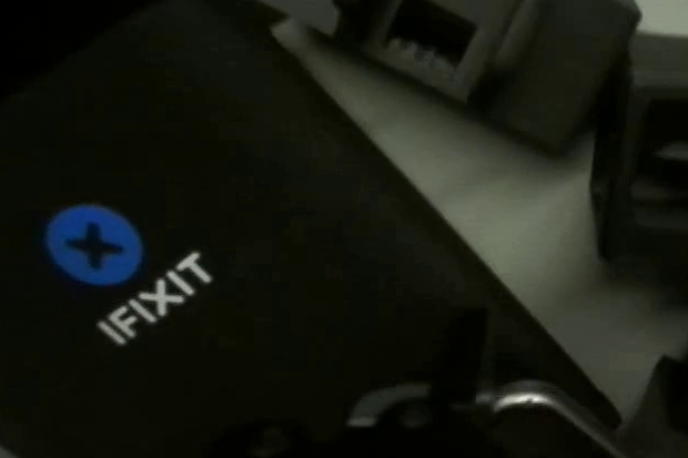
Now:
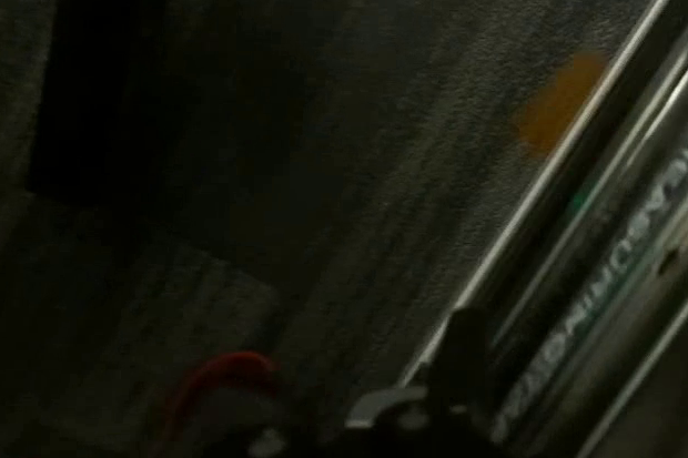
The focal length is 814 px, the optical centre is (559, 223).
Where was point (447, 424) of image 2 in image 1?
on the gripper
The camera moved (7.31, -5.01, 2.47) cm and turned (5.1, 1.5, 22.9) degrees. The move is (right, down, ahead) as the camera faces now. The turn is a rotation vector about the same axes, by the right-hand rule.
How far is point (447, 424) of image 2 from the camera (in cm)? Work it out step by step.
Match in image 1: it moves with the camera, so can't triangulate
Depth by eye ≈ 11.5 cm
